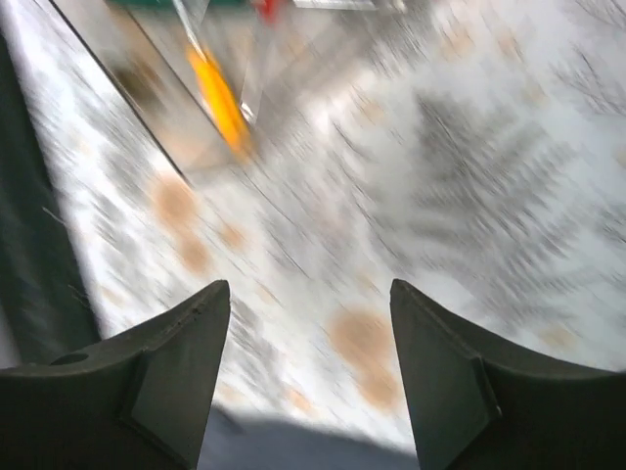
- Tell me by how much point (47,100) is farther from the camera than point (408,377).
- 7.1 inches.
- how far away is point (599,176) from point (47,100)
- 15.2 inches.
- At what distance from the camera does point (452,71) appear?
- 8.5 inches.
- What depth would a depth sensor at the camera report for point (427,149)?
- 9.1 inches.
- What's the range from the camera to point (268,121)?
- 10.0 inches.
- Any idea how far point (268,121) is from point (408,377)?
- 7.5 inches.
